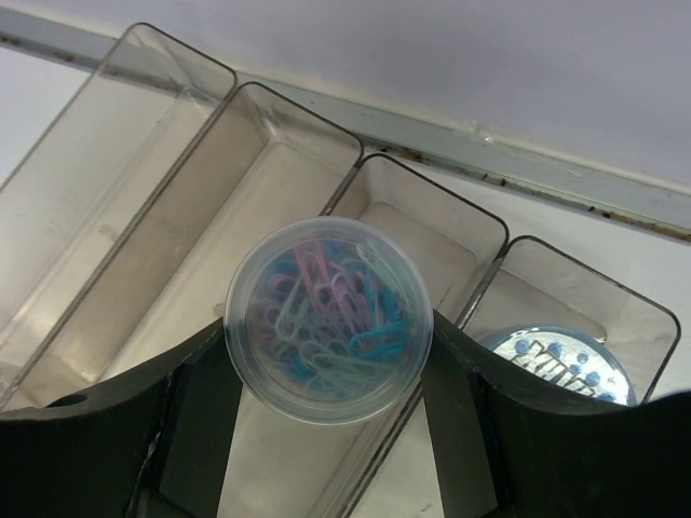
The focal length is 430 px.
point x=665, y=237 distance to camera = 24 centimetres
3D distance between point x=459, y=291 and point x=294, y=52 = 18 centimetres
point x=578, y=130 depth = 24 centimetres
